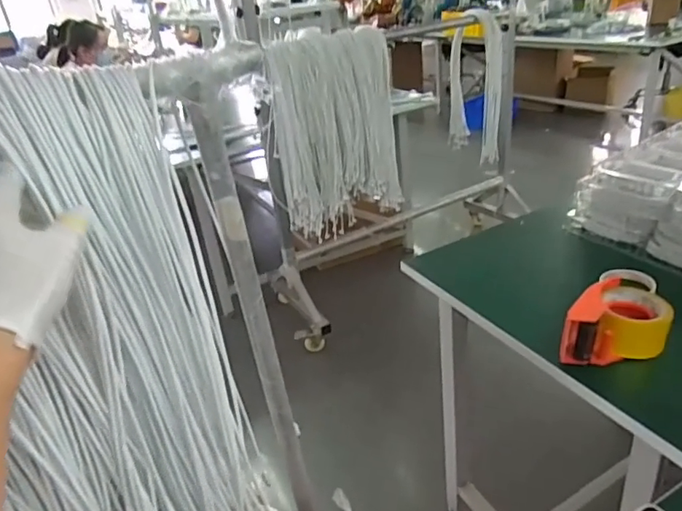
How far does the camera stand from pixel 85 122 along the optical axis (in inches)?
16.75

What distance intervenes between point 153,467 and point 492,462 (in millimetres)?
937

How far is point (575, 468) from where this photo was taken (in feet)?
3.571

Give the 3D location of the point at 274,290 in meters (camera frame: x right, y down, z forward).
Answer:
(-0.279, 0.148, 2.244)

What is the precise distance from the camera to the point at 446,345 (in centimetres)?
111.3

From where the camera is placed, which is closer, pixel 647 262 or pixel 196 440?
pixel 196 440

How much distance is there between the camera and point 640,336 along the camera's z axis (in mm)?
735

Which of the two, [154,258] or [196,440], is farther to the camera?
[196,440]

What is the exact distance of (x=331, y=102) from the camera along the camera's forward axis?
5.855 feet

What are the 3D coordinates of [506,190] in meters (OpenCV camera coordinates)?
(0.777, -0.306, 2.511)

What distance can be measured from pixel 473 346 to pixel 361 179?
2.852 feet

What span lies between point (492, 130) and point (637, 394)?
1.760 metres

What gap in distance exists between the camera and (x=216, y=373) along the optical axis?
1.751ft

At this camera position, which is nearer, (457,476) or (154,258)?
(154,258)

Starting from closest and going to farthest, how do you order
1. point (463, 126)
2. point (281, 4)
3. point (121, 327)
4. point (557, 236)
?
point (121, 327) < point (557, 236) < point (281, 4) < point (463, 126)

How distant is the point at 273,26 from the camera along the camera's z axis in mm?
1934

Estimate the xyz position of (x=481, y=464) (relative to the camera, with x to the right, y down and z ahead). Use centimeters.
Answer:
(32.9, 48.9, 125.5)

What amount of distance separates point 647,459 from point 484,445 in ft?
1.872

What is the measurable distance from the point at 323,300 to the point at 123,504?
185.3cm

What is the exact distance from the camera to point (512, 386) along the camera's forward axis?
1.216 m

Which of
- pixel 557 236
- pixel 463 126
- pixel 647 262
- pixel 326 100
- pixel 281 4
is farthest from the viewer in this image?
pixel 463 126

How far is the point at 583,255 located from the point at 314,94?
1.028m

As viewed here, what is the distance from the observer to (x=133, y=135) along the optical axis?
44.4cm
